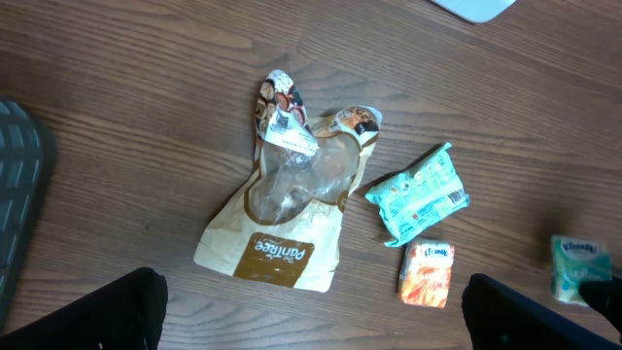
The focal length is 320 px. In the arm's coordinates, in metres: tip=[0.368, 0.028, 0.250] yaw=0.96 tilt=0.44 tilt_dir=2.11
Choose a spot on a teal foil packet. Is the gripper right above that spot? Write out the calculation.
Teal foil packet: pixel (581, 257)
Spot straight below the gripper: (268, 198)
Error right in the picture: about 0.357 m
Error up in the picture: about -0.070 m
Picture right, in the arm's axes = (cos(yaw), sin(yaw)) = (cos(0.96), sin(0.96)) = (0.574, 0.819)
Picture up, in the arm's axes = (-sin(yaw), cos(yaw)) = (-0.819, 0.574)
Move = error right * picture right + error up * picture up = 0.357 * (0.574, 0.819) + (-0.070) * (-0.819, 0.574) = (0.262, 0.252) m
New position = tip + move = (0.368, 0.028) + (0.262, 0.252) = (0.630, 0.280) m
Distance to move = sqrt(0.262^2 + 0.252^2) = 0.364 m
Lined up (within 0.02 m)? 0.364 >= 0.02, so no
